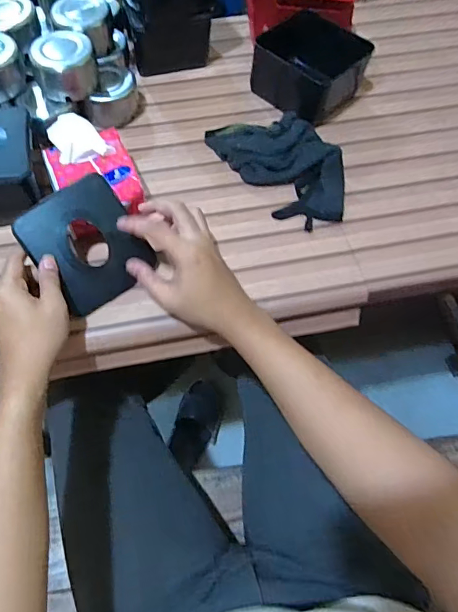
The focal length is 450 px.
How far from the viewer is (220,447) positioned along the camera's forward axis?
3.776 ft

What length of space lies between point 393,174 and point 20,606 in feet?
2.042

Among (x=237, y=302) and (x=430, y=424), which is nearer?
(x=237, y=302)

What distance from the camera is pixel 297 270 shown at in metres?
0.531

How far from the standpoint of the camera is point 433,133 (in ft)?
2.154

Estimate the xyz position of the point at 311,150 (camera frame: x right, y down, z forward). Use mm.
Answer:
(104, -201, 577)

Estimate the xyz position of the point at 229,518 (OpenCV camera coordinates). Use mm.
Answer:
(-3, 309, 682)

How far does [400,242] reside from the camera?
56.6 cm

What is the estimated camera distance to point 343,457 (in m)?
0.410

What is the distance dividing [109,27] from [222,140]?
23.4 centimetres

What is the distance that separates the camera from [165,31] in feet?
1.958

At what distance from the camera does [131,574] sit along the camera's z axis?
516mm

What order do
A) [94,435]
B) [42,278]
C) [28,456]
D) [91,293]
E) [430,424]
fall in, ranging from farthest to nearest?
[430,424]
[94,435]
[91,293]
[42,278]
[28,456]

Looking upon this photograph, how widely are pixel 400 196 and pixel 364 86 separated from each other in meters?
0.213

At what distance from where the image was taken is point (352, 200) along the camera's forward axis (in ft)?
1.943

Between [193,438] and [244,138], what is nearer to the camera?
[244,138]

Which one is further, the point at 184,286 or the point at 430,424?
the point at 430,424

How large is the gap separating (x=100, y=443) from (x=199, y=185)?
35.6 cm

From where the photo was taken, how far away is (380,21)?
1.314m

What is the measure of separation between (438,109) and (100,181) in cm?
51.3

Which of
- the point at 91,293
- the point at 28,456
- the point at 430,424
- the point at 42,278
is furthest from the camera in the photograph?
the point at 430,424

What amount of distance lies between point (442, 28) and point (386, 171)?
0.806 meters

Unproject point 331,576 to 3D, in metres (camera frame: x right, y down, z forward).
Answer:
(0.107, 0.288, 0.516)
